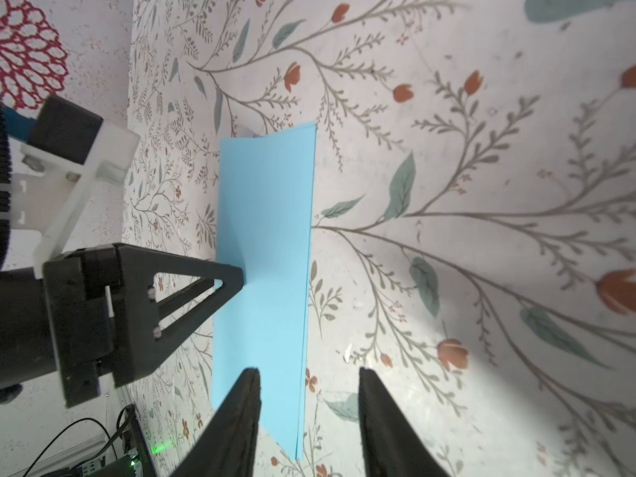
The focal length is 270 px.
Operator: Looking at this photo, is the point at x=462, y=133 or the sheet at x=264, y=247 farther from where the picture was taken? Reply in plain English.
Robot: Given the point at x=462, y=133 and the sheet at x=264, y=247, the farther one from the lens is the sheet at x=264, y=247.
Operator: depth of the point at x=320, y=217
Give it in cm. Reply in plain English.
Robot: The point at x=320, y=217 lies at roughly 15.3 cm from the camera.
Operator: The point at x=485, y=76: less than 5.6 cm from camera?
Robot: Nope.
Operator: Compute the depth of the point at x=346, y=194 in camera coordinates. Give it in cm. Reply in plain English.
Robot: The camera sees the point at x=346, y=194 at a depth of 14.1 cm.
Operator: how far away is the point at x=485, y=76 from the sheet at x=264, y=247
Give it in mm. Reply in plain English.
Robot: Straight-line distance, the sheet at x=264, y=247 to the point at x=485, y=76: 148 mm.
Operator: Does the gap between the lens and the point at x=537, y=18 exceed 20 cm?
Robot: Nope.
